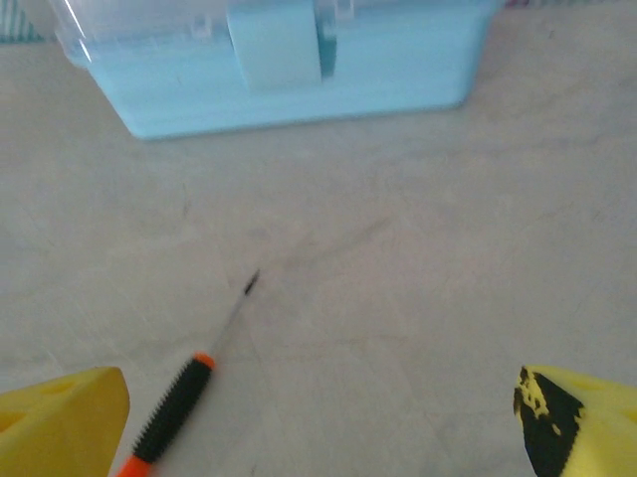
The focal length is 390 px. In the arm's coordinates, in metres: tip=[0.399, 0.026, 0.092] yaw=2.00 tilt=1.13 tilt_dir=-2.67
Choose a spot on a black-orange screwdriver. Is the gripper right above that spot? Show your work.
Black-orange screwdriver: at (171, 412)
Where the gripper would land: (338, 450)
Error right in the picture: about -0.070 m
Error up in the picture: about 0.015 m
Picture right, in the arm's axes = (cos(yaw), sin(yaw)) = (cos(2.00), sin(2.00)) = (-0.416, 0.909)
Picture up, in the arm's axes = (-sin(yaw), cos(yaw)) = (-0.909, -0.416)
Move = error right * picture right + error up * picture up = -0.070 * (-0.416, 0.909) + 0.015 * (-0.909, -0.416) = (0.015, -0.070) m
Target = tip + move = (0.399, 0.026) + (0.015, -0.070) = (0.414, -0.044) m
Distance to move = sqrt(0.015^2 + (-0.070)^2) = 0.072 m
Lined up (within 0.02 m)? 0.072 >= 0.02, so no
